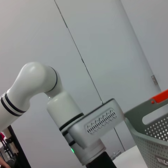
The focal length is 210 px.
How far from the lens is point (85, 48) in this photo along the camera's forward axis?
961mm

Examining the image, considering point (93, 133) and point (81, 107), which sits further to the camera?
point (81, 107)

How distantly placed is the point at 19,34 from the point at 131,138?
2.262ft

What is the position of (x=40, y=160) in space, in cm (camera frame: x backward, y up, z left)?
(-96.8, -34.7, 19.6)

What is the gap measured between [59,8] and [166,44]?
0.488 m

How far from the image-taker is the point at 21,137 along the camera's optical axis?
3.174 ft

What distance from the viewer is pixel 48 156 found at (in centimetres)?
96.7

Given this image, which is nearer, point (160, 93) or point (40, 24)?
point (160, 93)

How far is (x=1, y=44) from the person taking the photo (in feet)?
3.175

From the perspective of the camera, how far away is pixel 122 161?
77.5cm

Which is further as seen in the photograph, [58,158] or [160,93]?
[58,158]

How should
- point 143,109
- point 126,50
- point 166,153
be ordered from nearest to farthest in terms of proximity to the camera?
point 166,153 → point 143,109 → point 126,50

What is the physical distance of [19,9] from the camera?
0.962 metres

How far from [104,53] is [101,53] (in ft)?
0.052

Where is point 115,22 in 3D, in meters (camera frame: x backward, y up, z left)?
(-0.957, 0.275, -0.141)

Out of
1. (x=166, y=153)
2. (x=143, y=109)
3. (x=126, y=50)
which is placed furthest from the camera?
(x=126, y=50)

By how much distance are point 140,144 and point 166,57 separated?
0.438 meters

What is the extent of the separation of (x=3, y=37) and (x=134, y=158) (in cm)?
75.1

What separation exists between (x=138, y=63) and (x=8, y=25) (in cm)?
60.3

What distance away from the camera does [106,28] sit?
95.8cm

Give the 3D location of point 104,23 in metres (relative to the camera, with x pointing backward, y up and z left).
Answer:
(-0.958, 0.274, -0.092)

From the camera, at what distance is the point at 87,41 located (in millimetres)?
961

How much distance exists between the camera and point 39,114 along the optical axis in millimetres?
963
